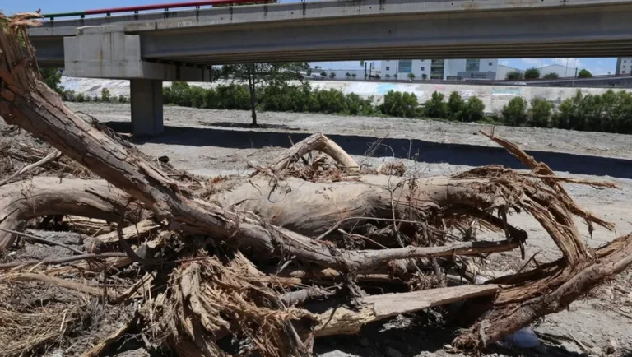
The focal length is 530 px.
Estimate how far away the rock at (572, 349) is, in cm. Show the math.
Endpoints: (562, 342), (582, 354)
Physical size ≈ 19.8 cm
Size in the image = √((582 − 562)² + (354 − 342)²) = 23 px
Distance = focal length × physical size / size in the image = 530 × 19.8 / 23 = 456.3 cm
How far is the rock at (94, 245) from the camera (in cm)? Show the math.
Endpoints: (83, 244), (105, 244)
Physical size ≈ 17.8 cm
Size in the image = 105 − 83 = 22 px
Distance = focal length × physical size / size in the image = 530 × 17.8 / 22 = 428.8 cm
